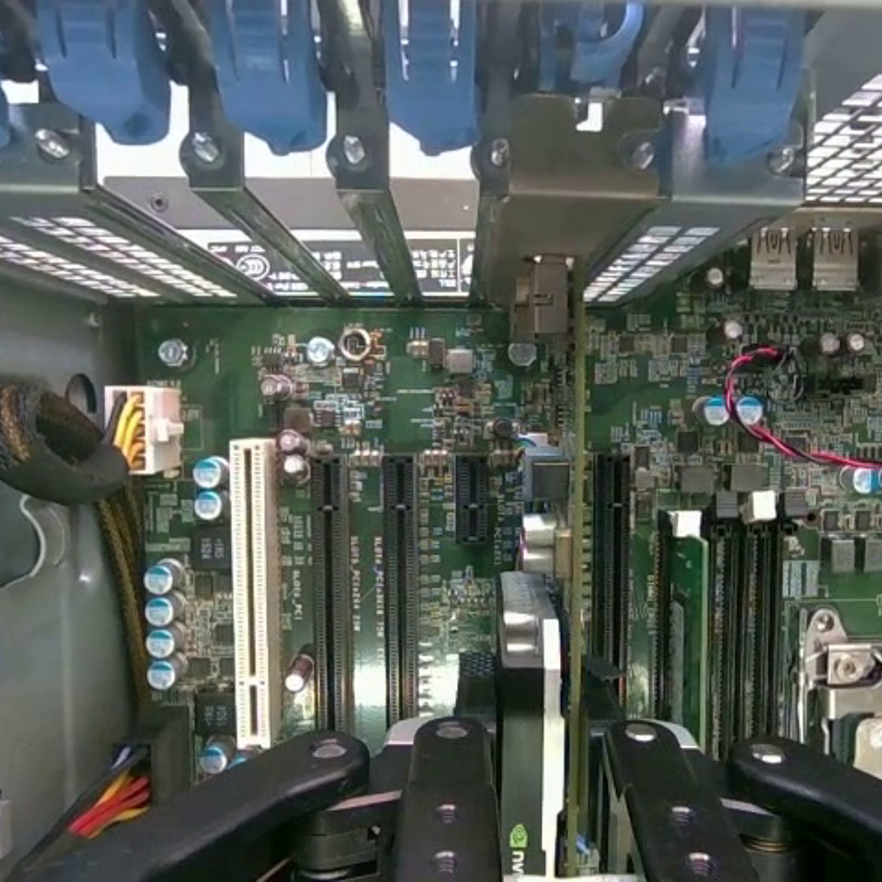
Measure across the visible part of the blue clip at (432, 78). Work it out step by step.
Real span ≈ 1.1 cm
Opposite edges: (386, 78), (474, 78)
Span in pixels = 474 - 386 = 88 px
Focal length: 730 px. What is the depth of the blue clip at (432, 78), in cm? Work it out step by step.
Distance = focal length * real span / span in pixels = 730 * 1.1 / 88 = 9.1 cm
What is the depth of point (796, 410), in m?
0.22
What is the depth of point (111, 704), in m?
0.20
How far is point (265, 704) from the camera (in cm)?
20.1
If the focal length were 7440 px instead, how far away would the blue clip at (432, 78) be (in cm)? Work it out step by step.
Distance = focal length * real span / span in pixels = 7440 * 1.1 / 88 = 93.0 cm
